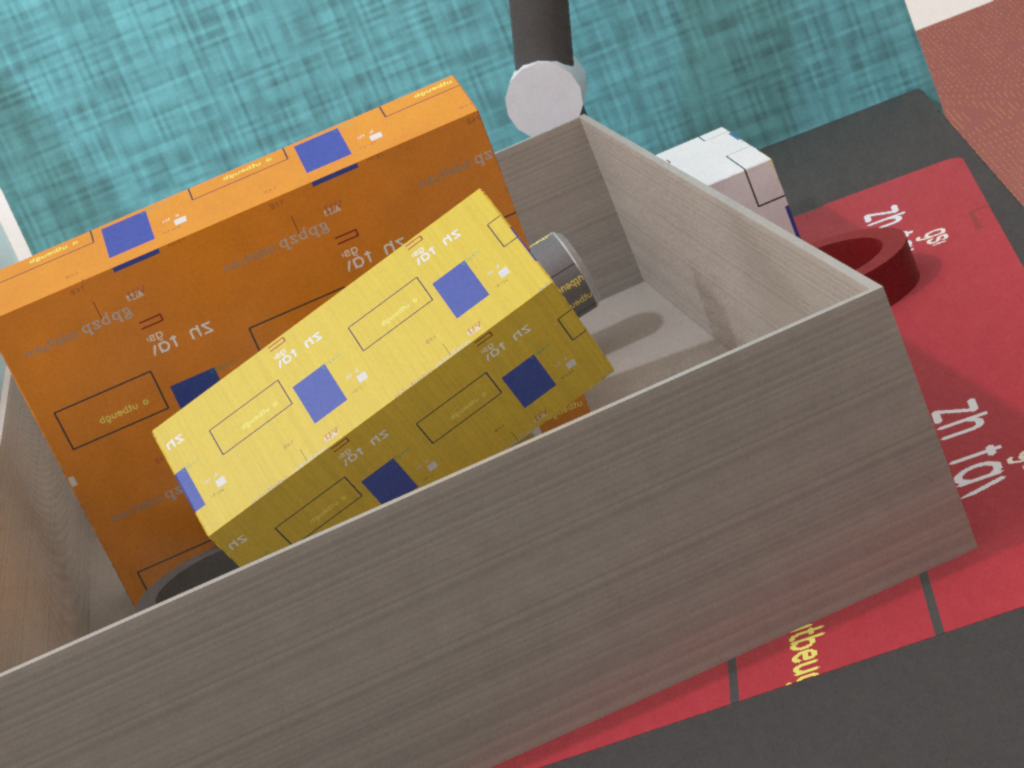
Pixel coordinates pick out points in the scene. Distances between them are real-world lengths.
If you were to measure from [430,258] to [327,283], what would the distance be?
20.9cm

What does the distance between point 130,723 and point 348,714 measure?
8.6 cm

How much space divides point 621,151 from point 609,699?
1.706 feet

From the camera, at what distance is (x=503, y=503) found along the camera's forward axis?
942 millimetres

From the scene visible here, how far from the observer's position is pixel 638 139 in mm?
1784

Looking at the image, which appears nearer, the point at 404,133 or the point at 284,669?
the point at 284,669

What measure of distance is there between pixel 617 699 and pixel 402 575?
0.345 feet

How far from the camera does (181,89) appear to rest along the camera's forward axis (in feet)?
5.83

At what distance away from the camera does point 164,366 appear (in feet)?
4.12

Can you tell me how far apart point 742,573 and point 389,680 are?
15.0cm

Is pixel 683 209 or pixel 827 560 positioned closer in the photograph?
pixel 827 560

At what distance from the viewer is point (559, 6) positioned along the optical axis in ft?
5.41

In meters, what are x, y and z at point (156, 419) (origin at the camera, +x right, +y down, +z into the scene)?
(-0.190, 0.019, 1.268)

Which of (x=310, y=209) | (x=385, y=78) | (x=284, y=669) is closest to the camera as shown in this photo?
(x=284, y=669)

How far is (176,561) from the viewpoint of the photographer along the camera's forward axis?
131.2cm

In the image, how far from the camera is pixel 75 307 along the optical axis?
4.022ft

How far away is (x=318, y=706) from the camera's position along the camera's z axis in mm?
948

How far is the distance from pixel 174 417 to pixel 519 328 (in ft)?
0.54

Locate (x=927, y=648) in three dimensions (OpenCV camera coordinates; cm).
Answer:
(16.0, 10.2, 91.5)

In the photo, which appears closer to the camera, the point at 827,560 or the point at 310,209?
the point at 827,560

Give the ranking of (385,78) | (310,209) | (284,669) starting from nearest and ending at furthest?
(284,669)
(310,209)
(385,78)

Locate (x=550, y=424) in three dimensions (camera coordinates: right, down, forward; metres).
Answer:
(0.022, 0.023, 1.336)

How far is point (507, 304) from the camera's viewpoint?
1.02 meters
